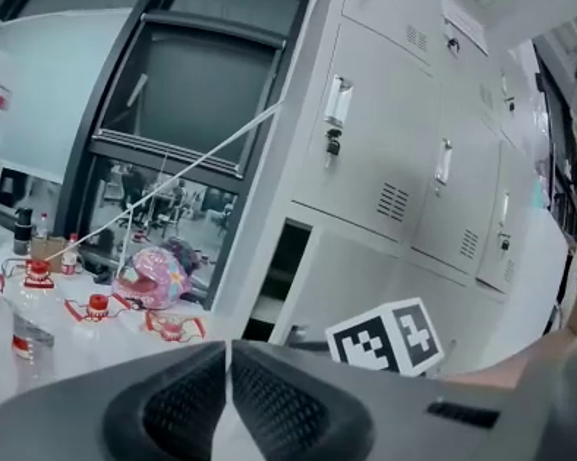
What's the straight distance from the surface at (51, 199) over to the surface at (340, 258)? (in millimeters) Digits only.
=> 1596
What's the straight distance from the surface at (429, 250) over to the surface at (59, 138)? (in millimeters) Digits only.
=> 1759
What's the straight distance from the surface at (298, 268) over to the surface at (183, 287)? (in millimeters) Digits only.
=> 683
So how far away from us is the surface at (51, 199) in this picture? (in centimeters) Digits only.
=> 85
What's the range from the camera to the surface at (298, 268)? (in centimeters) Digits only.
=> 42
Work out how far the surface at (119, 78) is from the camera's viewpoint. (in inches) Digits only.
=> 33
